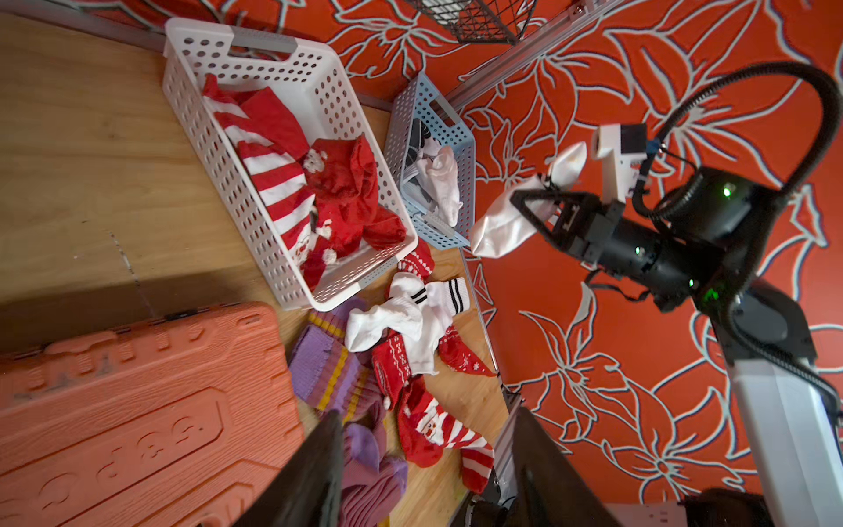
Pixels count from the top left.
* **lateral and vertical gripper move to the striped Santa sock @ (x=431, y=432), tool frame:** right 1 cm, then down 35 cm
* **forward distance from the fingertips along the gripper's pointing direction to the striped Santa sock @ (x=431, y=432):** 23 cm
